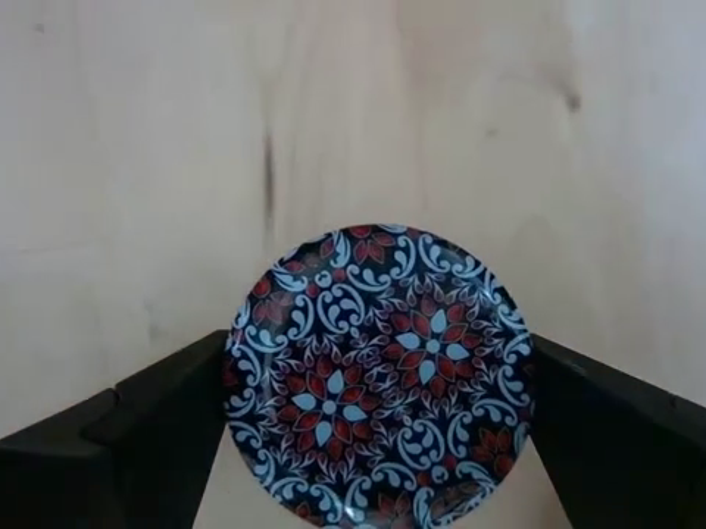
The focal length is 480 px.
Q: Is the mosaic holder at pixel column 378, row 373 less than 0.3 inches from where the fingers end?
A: no
